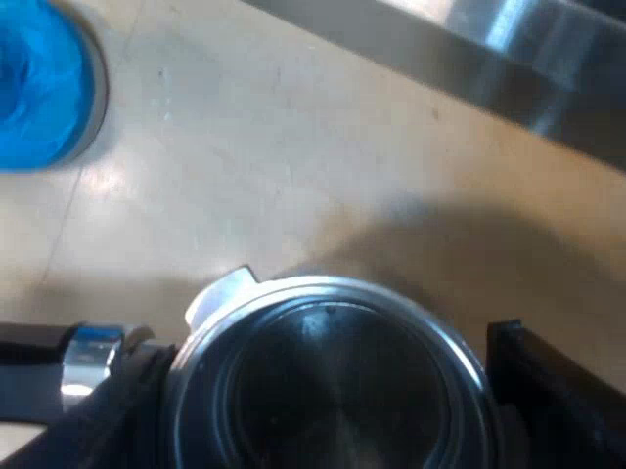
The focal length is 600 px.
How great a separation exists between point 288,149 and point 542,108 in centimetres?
6.4

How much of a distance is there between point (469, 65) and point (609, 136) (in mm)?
36

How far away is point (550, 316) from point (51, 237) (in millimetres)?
143

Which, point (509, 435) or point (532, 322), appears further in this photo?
point (532, 322)

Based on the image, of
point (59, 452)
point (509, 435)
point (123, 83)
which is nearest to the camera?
point (59, 452)

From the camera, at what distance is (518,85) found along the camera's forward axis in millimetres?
142

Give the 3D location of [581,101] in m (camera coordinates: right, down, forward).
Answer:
(0.059, -0.033, 0.138)

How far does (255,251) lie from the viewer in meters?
0.166

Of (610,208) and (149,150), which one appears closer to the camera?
(610,208)

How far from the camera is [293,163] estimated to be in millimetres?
160

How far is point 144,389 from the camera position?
95 mm

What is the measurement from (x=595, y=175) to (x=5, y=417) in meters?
0.146

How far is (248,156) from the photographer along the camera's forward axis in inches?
6.43

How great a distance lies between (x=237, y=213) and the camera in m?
0.166

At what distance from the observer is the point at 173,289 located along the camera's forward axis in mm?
173

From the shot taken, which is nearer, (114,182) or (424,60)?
(424,60)

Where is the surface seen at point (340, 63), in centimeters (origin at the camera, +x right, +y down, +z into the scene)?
(0.5, -4.7, 15.4)

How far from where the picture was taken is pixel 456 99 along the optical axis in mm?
148

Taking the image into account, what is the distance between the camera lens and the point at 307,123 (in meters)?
0.158

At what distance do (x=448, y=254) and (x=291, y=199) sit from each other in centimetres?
4.4

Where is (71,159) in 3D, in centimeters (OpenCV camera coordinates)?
(-7.3, -2.5, 17.5)

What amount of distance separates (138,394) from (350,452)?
2.01 inches

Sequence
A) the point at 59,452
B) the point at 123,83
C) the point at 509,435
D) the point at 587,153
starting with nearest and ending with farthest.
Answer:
the point at 59,452, the point at 509,435, the point at 587,153, the point at 123,83
